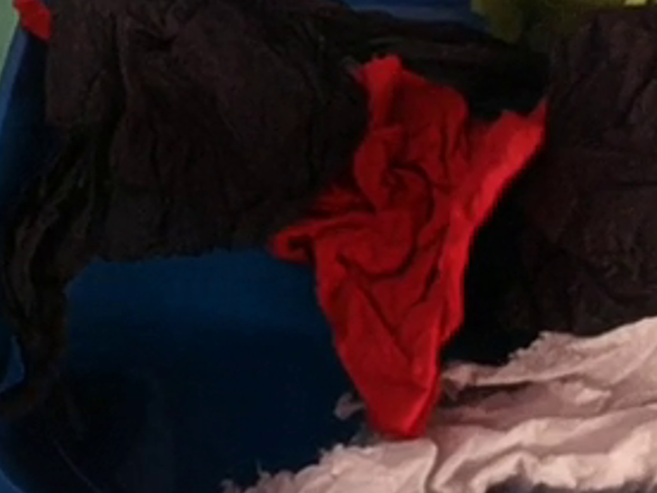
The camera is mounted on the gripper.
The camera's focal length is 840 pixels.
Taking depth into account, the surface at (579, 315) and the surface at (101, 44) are 7 centimeters apart.
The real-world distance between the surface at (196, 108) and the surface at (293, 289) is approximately 4 centimeters.
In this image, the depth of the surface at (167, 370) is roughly 12 centimeters.
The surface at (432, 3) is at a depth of 14 centimeters.
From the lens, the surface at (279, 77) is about 10 centimeters away.
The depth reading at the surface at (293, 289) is 13 centimeters.
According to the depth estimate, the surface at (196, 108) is 10 centimeters from the camera.
